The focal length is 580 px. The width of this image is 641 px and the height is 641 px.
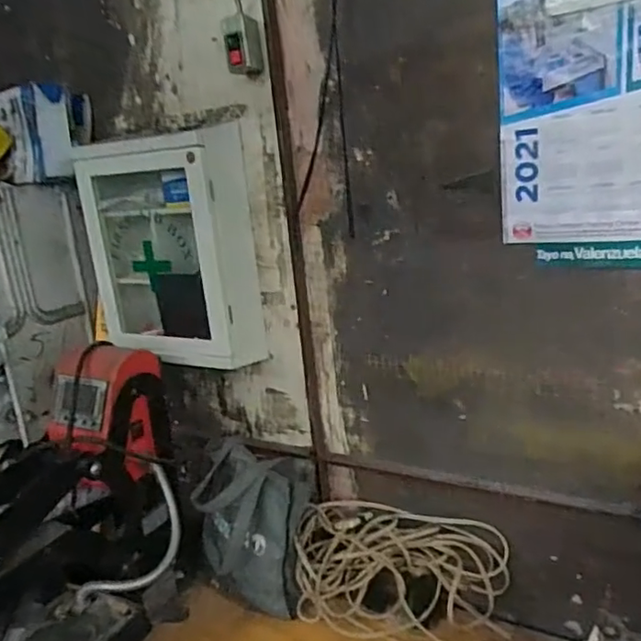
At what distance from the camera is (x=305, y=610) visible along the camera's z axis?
102.0cm

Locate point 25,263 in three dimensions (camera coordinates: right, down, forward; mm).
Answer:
(-539, -105, 1068)

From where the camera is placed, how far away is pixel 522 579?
97.1 cm

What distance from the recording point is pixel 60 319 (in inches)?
45.86

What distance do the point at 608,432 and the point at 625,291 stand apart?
21.0 cm

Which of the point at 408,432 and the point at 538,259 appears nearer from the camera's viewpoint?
the point at 538,259

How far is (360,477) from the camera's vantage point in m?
1.08

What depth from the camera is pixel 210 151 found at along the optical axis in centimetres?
94.2

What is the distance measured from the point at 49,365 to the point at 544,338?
917 millimetres

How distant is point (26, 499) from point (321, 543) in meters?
0.49

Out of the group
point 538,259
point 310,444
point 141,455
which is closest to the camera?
point 538,259

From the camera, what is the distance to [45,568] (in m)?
0.94

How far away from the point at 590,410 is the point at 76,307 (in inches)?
38.18

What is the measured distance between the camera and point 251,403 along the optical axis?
3.838 ft

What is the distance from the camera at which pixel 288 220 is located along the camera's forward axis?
100.4 centimetres

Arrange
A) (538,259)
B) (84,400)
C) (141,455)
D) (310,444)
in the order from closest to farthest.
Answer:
(538,259), (84,400), (141,455), (310,444)

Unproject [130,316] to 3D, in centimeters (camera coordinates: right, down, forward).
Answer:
(-36.2, -0.8, 111.8)

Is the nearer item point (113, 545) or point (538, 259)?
point (538, 259)

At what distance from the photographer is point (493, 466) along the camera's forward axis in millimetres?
956

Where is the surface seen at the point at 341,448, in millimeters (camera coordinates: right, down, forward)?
(38, 237, 1082)

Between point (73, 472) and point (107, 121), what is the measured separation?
70.4cm

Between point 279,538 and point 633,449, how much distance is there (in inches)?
22.68

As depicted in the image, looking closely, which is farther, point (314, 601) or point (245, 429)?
point (245, 429)
